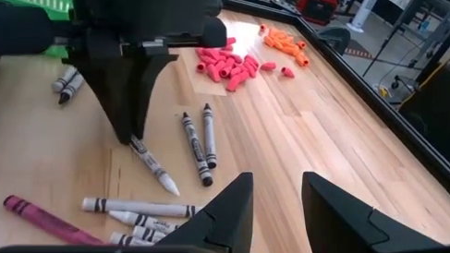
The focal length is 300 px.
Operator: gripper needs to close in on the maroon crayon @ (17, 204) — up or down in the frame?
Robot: Down.
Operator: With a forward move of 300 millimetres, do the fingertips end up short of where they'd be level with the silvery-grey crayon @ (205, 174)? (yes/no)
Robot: No.
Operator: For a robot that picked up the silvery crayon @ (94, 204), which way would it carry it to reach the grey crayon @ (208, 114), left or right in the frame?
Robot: Right.
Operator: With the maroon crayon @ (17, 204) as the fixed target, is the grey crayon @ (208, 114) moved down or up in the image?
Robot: Down.
